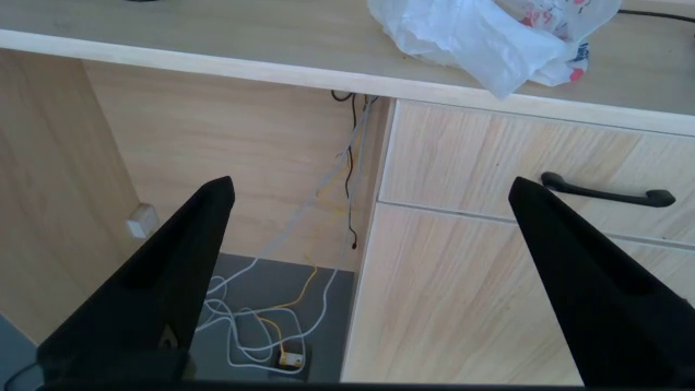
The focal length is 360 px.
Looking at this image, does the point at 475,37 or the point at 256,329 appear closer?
the point at 475,37

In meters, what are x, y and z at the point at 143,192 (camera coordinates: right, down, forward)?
(-0.628, -0.008, 1.098)

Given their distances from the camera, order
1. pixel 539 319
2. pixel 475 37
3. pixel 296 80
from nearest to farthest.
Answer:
pixel 475 37 < pixel 296 80 < pixel 539 319

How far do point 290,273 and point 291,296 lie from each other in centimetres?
8.2

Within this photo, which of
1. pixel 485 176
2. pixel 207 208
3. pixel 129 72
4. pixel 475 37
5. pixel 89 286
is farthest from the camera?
pixel 89 286

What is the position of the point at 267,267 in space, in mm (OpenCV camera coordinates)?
(-270, 241, 1200)

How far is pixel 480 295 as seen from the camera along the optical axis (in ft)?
1.49

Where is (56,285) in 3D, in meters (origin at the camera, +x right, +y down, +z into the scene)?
(-0.708, 0.219, 0.860)

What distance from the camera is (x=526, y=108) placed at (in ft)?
0.92

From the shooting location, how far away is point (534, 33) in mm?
264

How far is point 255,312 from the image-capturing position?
3.590ft

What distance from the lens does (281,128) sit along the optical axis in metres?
0.89

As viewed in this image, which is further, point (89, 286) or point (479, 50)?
point (89, 286)

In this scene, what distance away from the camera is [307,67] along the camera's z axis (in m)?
0.29

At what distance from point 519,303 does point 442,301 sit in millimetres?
96

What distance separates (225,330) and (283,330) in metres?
0.17

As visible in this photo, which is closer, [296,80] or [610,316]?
[610,316]

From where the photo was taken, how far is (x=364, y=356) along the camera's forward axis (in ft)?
2.04

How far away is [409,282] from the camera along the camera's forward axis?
455 millimetres

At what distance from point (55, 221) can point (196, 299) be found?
3.202 ft

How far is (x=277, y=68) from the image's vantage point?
0.29 meters

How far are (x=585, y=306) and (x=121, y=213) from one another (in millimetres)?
1196

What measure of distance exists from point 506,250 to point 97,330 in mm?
396
